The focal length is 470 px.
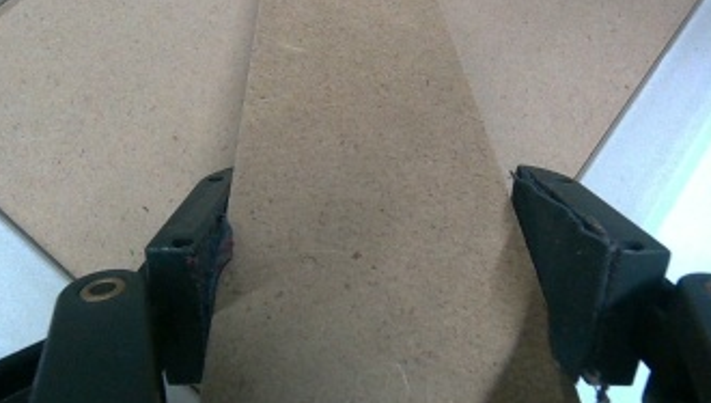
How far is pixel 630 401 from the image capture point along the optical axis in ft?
0.40

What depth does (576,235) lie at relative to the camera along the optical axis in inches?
3.00

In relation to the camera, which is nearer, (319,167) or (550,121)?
(319,167)

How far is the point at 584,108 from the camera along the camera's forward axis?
0.560ft

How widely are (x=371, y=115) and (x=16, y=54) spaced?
0.504ft

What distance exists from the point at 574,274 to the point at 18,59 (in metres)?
0.20

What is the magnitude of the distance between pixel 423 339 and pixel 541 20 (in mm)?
158

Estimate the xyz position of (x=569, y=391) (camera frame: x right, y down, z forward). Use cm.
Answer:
(3.4, 3.0, 7.6)

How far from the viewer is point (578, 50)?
0.592 ft

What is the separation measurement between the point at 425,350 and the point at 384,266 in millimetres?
16

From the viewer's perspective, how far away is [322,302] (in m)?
0.08

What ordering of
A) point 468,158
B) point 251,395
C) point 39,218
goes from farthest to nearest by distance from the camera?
point 39,218 > point 468,158 > point 251,395

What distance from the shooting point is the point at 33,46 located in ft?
0.56

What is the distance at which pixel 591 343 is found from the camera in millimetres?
72

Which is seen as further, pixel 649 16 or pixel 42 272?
pixel 649 16

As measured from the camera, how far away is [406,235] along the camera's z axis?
88 millimetres

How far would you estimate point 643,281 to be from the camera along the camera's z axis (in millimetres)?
69

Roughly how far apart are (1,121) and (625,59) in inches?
9.15

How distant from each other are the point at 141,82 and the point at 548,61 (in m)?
0.15

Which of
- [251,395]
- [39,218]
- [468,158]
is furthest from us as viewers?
[39,218]

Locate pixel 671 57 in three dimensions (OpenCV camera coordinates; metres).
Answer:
(0.120, -0.055, 0.179)

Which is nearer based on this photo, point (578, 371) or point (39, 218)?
point (578, 371)

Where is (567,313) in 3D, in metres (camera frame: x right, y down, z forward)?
(0.034, 0.018, 0.077)
